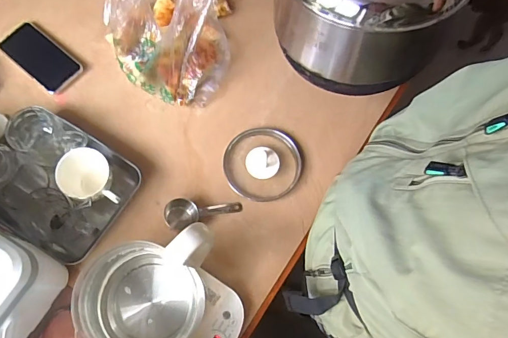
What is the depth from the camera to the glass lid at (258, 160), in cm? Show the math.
Edge pixels: (222, 165), (304, 165)
Real size across the view ≈ 14.5 cm
Apparent size = 304 - 222 = 82 px
Focal length ≈ 390 px
Depth = focal length × real size / apparent size = 390 × 14.5 / 82 = 69.0 cm
